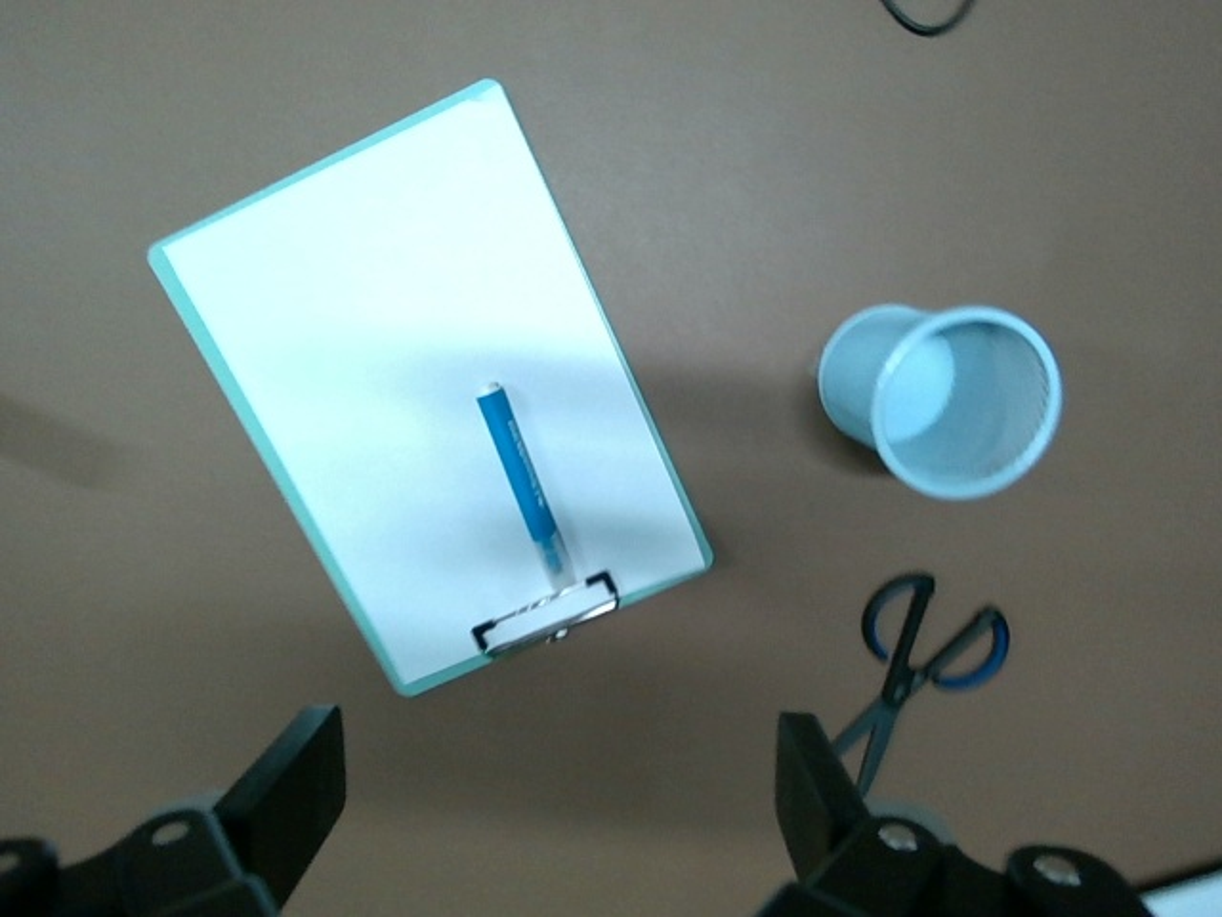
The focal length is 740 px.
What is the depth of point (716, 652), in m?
0.478
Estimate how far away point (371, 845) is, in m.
0.507
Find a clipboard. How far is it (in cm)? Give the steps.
Pixel: (405, 276)
Opposite edges: (319, 162), (550, 634)
Size in pixels = √((550 − 319)² + (634 − 162)²) = 525 px
Physical size ≈ 30.7 cm
Depth = focal length × physical size ÷ size in pixels = 740 × 30.7 ÷ 525 = 43.3 cm
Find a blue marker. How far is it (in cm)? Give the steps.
Pixel: (493, 402)
Opposite edges: (487, 386), (564, 586)
Size in pixels = √((564 − 487)² + (586 − 386)²) = 214 px
Physical size ≈ 13.3 cm
Depth = focal length × physical size ÷ size in pixels = 740 × 13.3 ÷ 214 = 46.0 cm
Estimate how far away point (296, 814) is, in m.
0.125
